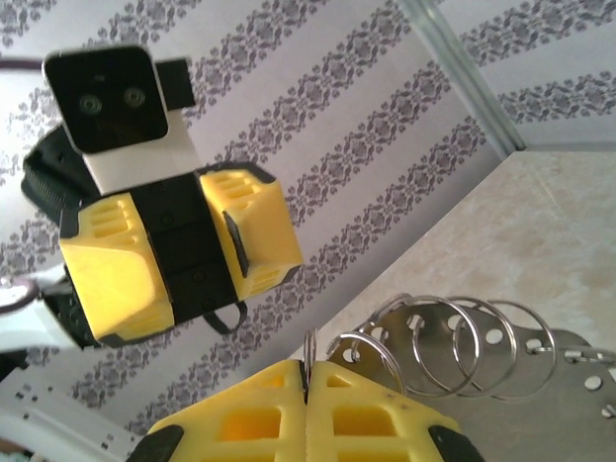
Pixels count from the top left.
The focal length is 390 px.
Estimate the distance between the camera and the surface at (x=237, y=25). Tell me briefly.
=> The surface at (x=237, y=25) is at a depth of 0.671 metres.
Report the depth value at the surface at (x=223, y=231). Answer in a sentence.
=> From where the picture was taken, the surface at (x=223, y=231) is about 0.154 metres away.
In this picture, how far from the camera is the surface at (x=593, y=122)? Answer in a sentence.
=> Seen from the camera, the surface at (x=593, y=122) lies at a depth of 0.599 metres.
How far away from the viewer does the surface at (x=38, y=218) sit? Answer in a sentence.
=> In camera coordinates, the surface at (x=38, y=218) has a depth of 0.677 metres.
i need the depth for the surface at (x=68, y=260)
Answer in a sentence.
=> Seen from the camera, the surface at (x=68, y=260) lies at a depth of 0.119 metres.
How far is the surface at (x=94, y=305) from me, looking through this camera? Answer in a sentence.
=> The z-distance from the camera to the surface at (x=94, y=305) is 0.118 metres.
